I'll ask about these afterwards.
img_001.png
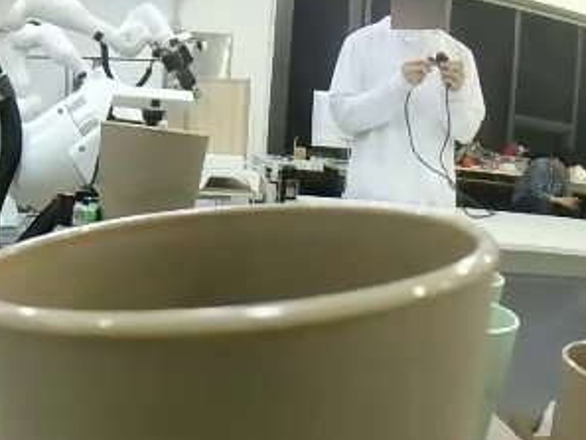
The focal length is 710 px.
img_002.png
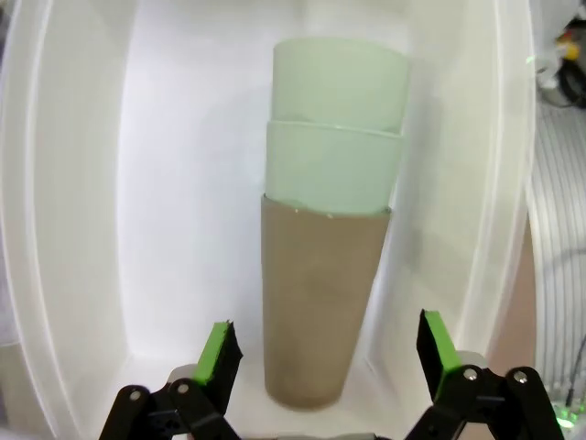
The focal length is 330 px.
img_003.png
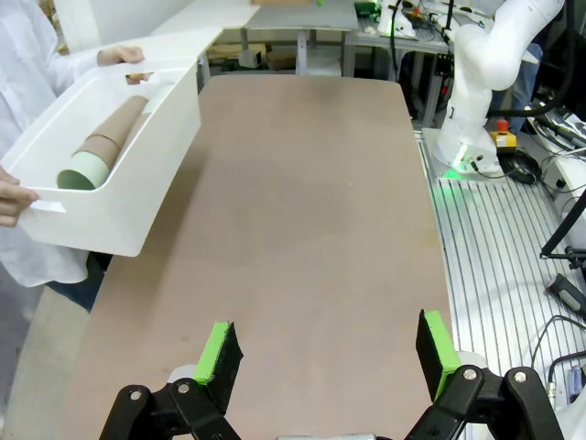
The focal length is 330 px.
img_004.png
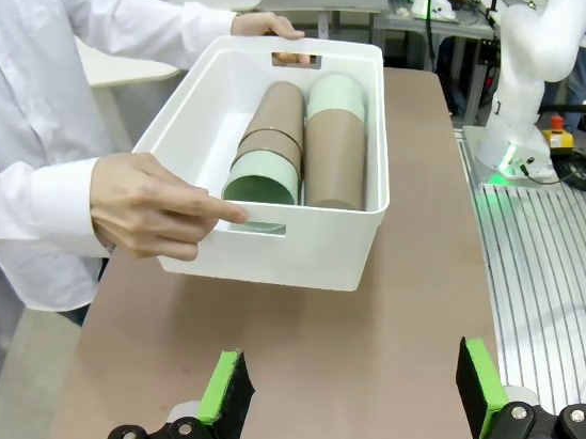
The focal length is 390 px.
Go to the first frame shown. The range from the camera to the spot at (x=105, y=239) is 12.2 centimeters.
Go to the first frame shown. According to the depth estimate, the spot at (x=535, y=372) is 285.7 centimeters from the camera.
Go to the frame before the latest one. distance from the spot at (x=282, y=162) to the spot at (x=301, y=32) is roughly 139.6 centimeters
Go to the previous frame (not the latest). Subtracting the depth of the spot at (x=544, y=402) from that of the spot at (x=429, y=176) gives 81.9 centimeters.
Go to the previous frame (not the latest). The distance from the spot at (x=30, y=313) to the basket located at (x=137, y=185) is 173.6 centimeters.
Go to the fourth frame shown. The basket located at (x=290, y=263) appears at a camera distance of 37.5 centimeters.
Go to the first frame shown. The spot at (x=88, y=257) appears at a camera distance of 11.8 centimeters.
